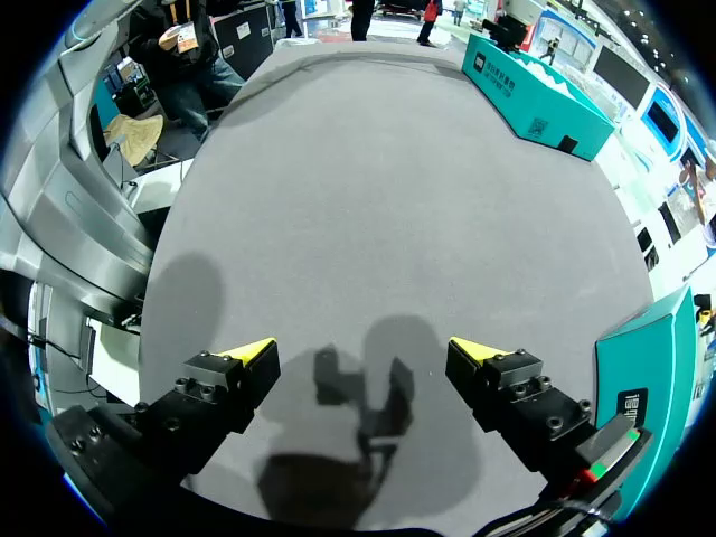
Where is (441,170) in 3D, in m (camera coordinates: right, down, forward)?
(0.109, -0.121, 0.303)

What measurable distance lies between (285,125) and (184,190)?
203 mm

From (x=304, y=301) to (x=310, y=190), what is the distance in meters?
0.139

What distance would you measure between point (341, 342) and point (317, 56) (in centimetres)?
77.5

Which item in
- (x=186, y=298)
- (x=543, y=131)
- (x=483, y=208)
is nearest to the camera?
(x=186, y=298)

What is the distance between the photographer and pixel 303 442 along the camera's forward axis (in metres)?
0.166

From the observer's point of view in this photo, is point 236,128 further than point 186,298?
Yes

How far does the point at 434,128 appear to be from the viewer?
347 mm

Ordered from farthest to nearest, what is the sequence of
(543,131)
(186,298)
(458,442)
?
(543,131)
(186,298)
(458,442)

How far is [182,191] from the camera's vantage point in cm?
28.9

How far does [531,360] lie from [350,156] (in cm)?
31.5

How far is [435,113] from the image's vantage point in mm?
369

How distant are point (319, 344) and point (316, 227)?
0.126 meters

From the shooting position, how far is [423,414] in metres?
0.180

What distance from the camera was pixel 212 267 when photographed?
0.780ft

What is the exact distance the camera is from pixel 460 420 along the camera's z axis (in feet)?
0.574

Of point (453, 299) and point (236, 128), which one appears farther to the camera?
point (236, 128)

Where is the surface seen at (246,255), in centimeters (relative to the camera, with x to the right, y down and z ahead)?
(-13.1, -0.2, 24.5)

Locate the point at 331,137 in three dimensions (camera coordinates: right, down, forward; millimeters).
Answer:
(-48, -185, 329)

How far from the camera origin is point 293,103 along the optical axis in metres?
0.381

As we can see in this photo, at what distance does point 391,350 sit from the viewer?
20.7 centimetres

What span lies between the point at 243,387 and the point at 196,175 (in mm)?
378

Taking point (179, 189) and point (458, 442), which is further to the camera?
point (179, 189)
